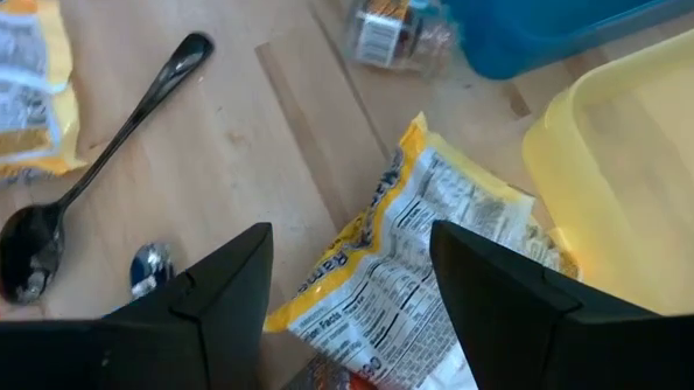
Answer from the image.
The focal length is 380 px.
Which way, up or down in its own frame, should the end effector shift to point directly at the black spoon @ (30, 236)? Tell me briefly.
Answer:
It's down in the gripper's frame.
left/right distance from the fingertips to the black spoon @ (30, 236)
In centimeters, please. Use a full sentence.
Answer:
In the left-right direction, the black spoon @ (30, 236) is displaced from the claw by 18.3 centimeters to the left.
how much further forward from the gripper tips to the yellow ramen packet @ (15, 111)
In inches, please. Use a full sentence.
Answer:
Counting only the direction the gripper points, the yellow ramen packet @ (15, 111) is ahead of the jaw tips by 4.4 inches.
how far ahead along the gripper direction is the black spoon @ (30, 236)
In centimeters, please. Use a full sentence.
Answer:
The approach depth from the fingertips to the black spoon @ (30, 236) is about 9.9 centimeters.
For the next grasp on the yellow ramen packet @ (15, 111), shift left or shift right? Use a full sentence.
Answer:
Aligning the TCP with the yellow ramen packet @ (15, 111) requires a shift to the left.
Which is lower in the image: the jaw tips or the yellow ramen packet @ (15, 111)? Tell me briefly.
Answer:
The jaw tips are lower in the image.
